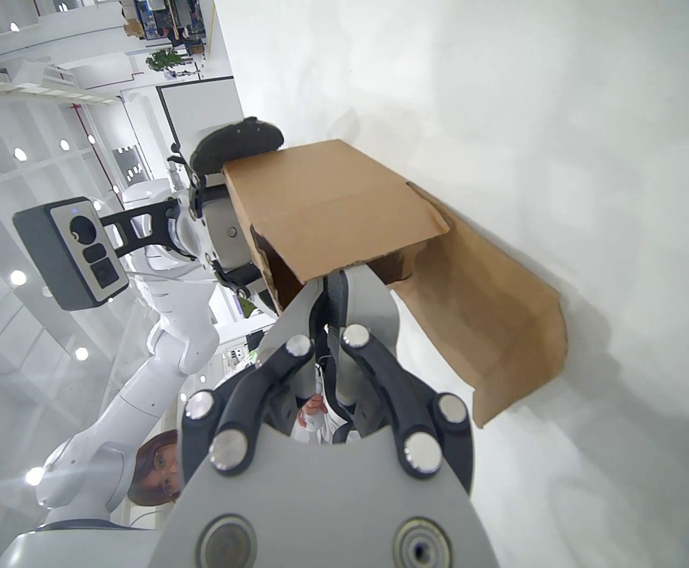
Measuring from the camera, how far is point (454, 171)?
102 mm

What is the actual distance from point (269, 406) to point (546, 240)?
0.097m

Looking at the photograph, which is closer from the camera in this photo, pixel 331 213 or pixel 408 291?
pixel 331 213

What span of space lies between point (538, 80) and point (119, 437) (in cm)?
66.5

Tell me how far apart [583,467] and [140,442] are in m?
0.636

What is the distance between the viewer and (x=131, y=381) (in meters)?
0.461

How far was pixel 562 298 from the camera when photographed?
7.7cm

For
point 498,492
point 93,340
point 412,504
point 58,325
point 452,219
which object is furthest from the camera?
point 93,340

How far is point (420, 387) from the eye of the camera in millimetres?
73

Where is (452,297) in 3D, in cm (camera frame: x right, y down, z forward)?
(5.6, 1.3, 12.2)

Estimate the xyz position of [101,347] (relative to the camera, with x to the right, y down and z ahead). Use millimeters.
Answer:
(-4243, 1399, 4319)

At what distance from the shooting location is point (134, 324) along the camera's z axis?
5.305 m

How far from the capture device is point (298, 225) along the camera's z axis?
111 millimetres

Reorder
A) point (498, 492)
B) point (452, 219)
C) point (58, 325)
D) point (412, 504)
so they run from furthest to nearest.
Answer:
point (58, 325)
point (498, 492)
point (452, 219)
point (412, 504)

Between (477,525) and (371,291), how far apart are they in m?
0.068

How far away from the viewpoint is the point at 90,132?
16.343 feet

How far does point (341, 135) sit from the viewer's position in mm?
179

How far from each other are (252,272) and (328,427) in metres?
0.758

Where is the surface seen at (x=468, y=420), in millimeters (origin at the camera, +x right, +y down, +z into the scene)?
(34, 39, 63)

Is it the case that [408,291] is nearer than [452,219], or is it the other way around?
[452,219]

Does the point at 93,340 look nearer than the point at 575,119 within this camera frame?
No

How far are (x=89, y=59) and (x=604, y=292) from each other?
19.644ft

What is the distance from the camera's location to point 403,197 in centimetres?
12.1
